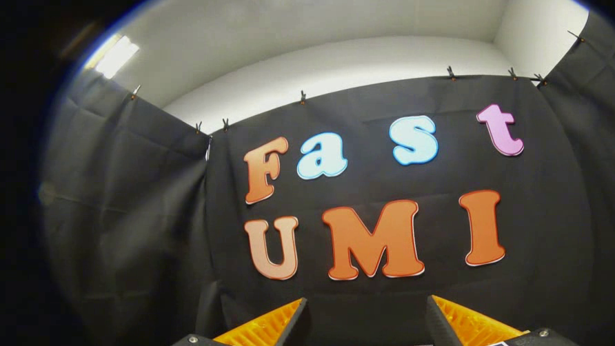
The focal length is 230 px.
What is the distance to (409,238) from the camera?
624mm

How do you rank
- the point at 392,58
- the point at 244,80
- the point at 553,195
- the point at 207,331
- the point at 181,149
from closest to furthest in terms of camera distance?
the point at 553,195, the point at 207,331, the point at 181,149, the point at 392,58, the point at 244,80

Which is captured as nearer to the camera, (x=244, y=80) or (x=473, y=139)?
(x=473, y=139)

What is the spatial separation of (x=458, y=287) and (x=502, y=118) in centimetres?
77.7

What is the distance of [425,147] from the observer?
72.4cm

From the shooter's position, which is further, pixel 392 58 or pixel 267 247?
pixel 392 58

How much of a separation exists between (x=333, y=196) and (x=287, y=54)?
214.6 cm

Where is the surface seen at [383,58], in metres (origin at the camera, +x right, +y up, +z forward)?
(0.584, 1.211, 1.715)

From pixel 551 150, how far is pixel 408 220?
0.714 m

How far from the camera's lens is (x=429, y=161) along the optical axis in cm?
69.7

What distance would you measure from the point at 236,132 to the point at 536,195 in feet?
4.705

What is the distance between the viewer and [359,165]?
31.64 inches

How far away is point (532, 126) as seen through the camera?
564mm

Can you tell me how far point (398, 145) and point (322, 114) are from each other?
1.294ft

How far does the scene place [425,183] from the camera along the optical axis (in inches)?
26.52

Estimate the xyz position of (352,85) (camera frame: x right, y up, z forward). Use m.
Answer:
(0.198, 0.516, 1.060)

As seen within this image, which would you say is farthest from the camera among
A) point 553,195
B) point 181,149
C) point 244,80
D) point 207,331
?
point 244,80

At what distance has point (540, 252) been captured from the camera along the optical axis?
0.393 m

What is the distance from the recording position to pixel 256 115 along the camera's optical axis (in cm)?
122.0

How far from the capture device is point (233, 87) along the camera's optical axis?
2184 mm

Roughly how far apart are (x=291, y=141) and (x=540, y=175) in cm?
104.1

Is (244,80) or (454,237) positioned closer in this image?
(454,237)

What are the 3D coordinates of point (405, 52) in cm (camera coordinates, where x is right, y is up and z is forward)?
(78.4, 135.1, 168.9)
